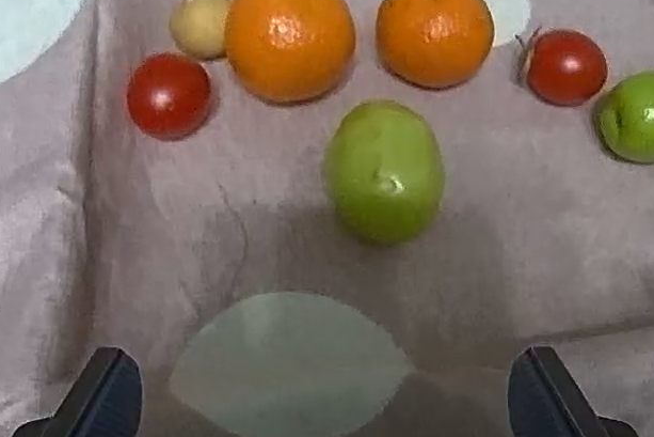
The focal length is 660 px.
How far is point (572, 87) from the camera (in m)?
0.23
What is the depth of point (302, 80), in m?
0.22
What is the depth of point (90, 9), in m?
0.21
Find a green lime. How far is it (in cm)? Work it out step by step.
Pixel: (384, 174)
Edge pixels: (359, 106), (409, 240)
Size in pixels = √((409 − 359)² + (240 − 106)²) = 143 px
Physical size ≈ 4.3 cm
Distance = focal length × physical size / size in pixels = 660 × 4.3 / 143 = 19.8 cm
